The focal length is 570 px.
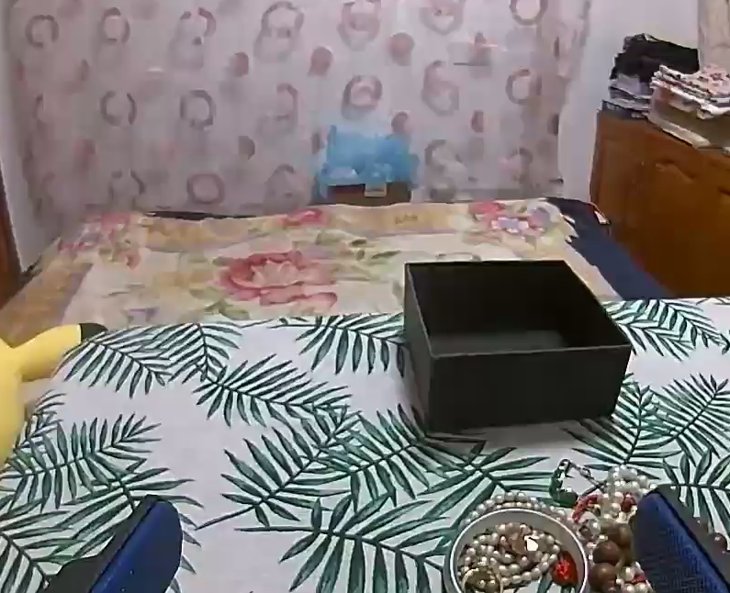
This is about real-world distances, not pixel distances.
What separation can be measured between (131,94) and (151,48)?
19.2 centimetres

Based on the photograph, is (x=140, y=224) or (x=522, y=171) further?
(x=522, y=171)

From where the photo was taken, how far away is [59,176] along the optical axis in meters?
2.055

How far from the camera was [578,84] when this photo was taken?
2146 millimetres

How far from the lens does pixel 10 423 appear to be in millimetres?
596

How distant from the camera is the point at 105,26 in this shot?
5.987 ft

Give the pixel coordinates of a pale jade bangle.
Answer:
(463,577)

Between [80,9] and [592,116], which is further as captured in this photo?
[592,116]

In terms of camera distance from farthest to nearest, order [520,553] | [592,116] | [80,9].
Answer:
[592,116] > [80,9] > [520,553]

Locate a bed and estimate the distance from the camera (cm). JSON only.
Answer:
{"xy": [309, 254], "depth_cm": 133.1}

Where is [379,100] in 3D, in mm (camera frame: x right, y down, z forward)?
(49, -768, 2123)

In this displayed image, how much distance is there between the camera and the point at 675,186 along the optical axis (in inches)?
68.15

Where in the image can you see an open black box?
(516, 341)

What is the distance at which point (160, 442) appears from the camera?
0.332 meters

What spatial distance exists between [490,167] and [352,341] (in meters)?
1.955

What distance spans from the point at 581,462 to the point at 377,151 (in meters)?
1.942

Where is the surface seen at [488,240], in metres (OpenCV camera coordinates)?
(0.312, -0.145, 1.406)

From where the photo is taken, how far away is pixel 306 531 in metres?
0.272

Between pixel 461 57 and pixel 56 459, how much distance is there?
210.4 centimetres

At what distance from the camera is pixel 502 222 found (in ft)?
4.921
